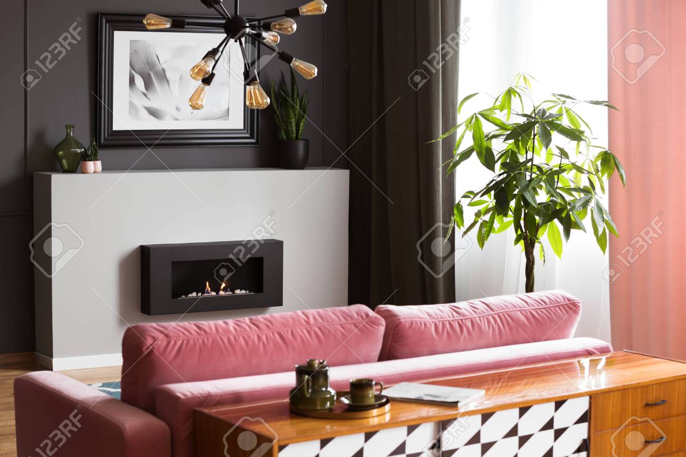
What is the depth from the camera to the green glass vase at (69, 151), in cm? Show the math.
Edges: (71, 124), (63, 172)
Real size parallel to the image plane: about 30.8 cm
Size in the image = sqrt((71 - 63)^2 + (172 - 124)^2) = 49 px
Focal length: about 850 px
Distance = focal length * real size / size in the image = 850 * 30.8 / 49 = 534.3 cm
